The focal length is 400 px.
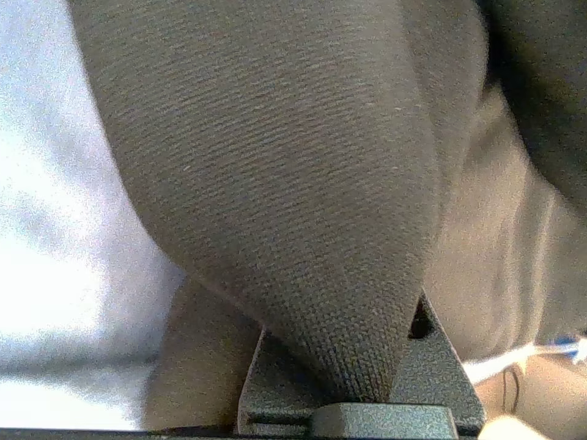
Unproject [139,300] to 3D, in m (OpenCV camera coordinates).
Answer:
(-0.060, 0.031, 0.155)

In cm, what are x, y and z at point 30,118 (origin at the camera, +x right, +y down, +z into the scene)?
(-8.6, -3.3, 13.2)

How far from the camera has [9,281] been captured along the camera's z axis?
13.5 cm

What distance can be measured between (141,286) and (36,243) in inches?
1.50

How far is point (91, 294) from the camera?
14.7 centimetres

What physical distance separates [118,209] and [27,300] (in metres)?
0.043

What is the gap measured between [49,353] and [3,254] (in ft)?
0.126

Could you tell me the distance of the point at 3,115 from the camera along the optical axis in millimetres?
128

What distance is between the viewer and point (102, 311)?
0.491ft

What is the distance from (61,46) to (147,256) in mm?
77

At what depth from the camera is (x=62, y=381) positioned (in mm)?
144

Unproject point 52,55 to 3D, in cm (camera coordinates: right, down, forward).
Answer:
(-7.9, -5.4, 13.2)

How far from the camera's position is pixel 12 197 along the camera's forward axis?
0.132 metres

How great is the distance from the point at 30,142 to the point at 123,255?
0.048m

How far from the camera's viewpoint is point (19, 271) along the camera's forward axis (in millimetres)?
136

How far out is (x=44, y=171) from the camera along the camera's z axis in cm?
13.6

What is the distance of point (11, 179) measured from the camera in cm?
13.2

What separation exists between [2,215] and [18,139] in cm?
2.6
